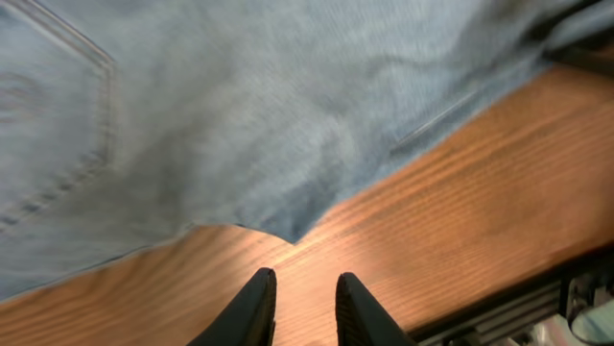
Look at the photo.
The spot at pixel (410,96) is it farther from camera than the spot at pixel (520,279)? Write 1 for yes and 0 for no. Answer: 0
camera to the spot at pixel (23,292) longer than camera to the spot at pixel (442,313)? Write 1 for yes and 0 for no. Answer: 0
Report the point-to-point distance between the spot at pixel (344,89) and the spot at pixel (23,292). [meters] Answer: 0.290 m
